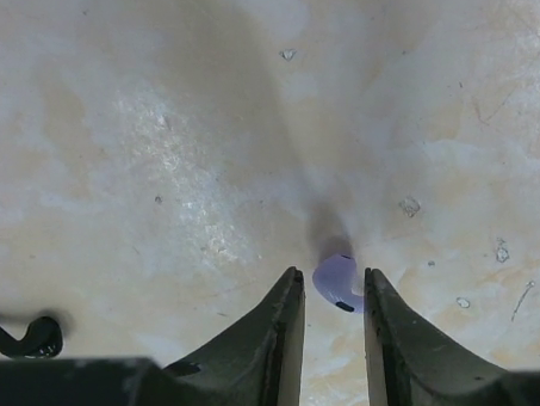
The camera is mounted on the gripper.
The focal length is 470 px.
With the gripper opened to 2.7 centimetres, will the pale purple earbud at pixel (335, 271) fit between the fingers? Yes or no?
yes
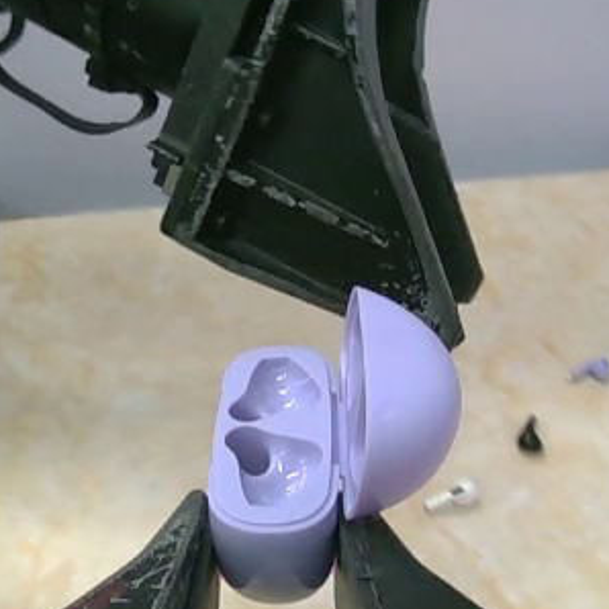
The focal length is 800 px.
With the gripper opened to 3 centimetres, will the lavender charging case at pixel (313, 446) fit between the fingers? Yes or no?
no
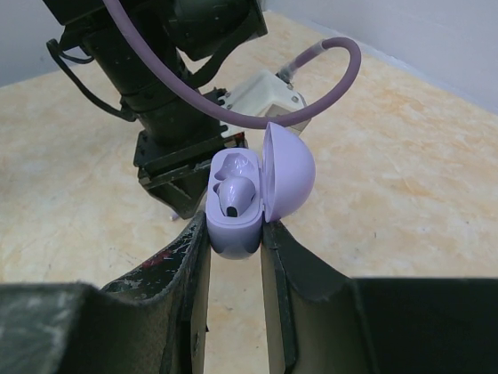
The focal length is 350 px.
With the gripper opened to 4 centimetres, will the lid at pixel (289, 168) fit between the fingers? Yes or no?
yes
